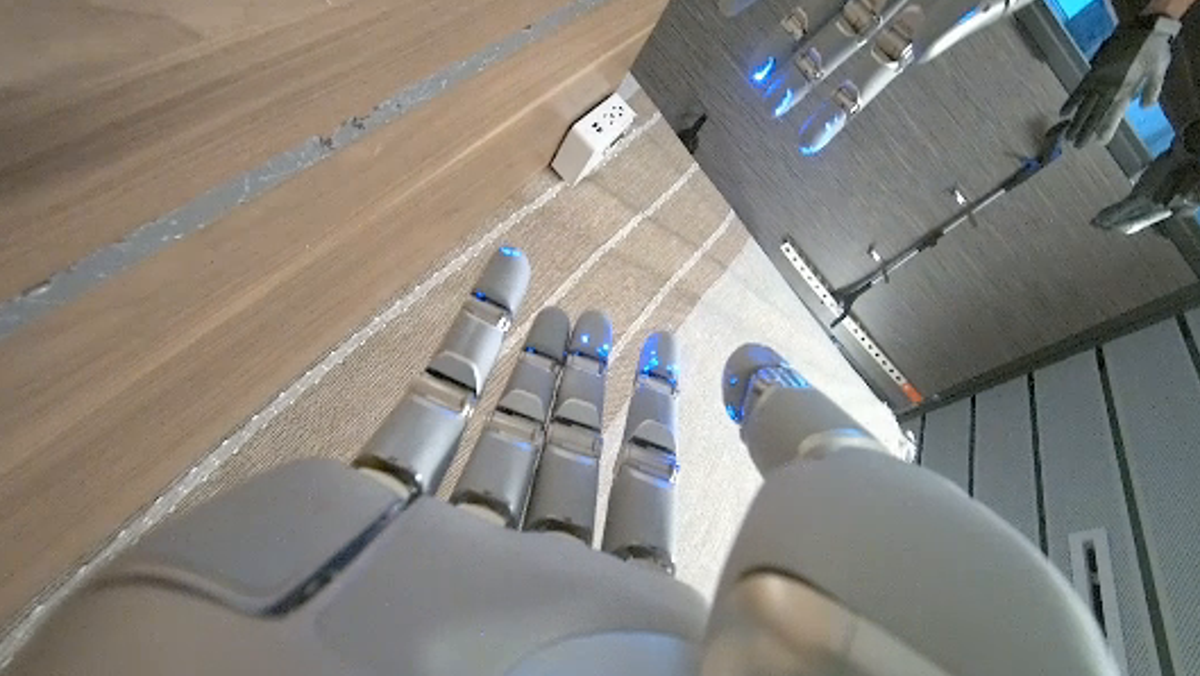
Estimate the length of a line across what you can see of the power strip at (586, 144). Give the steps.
Actual size ≈ 15.5 cm
Edge pixels: (557, 174), (628, 103)
Apparent size = sqrt((628 - 557)^2 + (174 - 103)^2) = 100 px
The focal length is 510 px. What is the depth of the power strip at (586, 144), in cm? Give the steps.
Distance from the camera = focal length * actual size / apparent size = 510 * 15.5 / 100 = 79.0 cm
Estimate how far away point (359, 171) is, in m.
0.33
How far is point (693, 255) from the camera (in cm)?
88.6
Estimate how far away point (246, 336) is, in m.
0.35
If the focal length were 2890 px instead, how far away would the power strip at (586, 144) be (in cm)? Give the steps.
Distance from the camera = focal length * actual size / apparent size = 2890 * 15.5 / 100 = 447.9 cm
